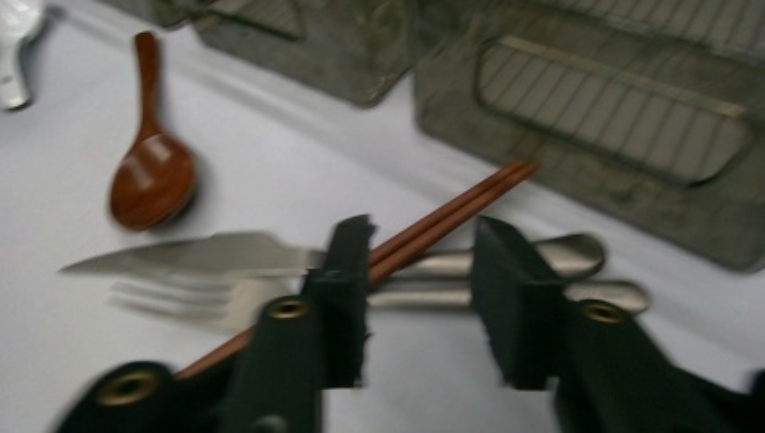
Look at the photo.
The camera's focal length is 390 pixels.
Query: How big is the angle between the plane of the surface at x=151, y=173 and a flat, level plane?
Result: 9 degrees
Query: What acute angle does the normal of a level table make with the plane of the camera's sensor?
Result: 57 degrees
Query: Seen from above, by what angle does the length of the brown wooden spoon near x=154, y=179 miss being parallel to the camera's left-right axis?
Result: 73 degrees
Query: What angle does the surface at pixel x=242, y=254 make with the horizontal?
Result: 1 degree
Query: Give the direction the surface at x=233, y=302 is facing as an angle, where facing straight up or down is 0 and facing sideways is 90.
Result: 5 degrees
